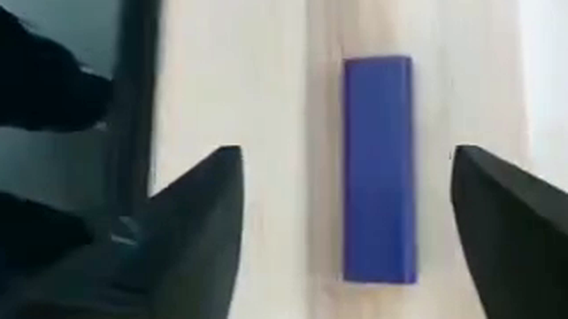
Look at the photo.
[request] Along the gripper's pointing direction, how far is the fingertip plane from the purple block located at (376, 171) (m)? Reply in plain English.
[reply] 0.08 metres from the fingertips.
